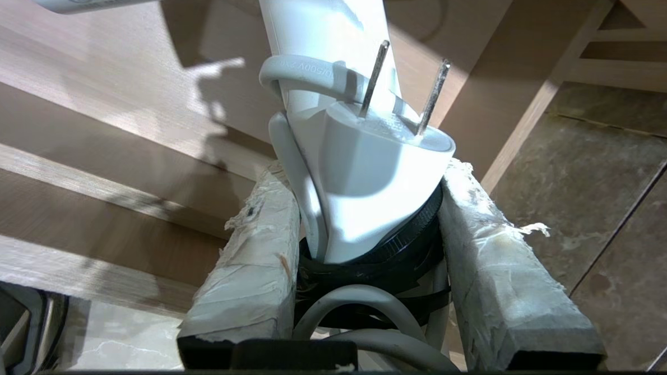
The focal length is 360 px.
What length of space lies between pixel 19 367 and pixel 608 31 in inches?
30.11

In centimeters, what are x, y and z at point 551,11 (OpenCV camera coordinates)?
(20.1, -16.2, 32.7)

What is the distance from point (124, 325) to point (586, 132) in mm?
834

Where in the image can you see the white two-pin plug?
[381,148]

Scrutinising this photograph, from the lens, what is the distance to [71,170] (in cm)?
27.1

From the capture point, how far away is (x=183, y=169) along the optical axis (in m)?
0.364

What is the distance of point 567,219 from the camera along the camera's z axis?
0.366m

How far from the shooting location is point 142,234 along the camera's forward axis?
0.266 meters

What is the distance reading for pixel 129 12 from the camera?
0.336m

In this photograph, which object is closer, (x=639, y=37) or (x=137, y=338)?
(x=639, y=37)

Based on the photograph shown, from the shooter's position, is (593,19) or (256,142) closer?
(593,19)

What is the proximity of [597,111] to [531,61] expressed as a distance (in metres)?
0.111

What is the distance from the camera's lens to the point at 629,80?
0.324 m

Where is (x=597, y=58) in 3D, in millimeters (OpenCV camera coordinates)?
(236, -115, 317)

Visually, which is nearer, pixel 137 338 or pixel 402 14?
pixel 402 14

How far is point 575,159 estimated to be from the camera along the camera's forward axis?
1.253 feet

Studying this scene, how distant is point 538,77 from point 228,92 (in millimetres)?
305

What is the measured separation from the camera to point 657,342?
0.266 m
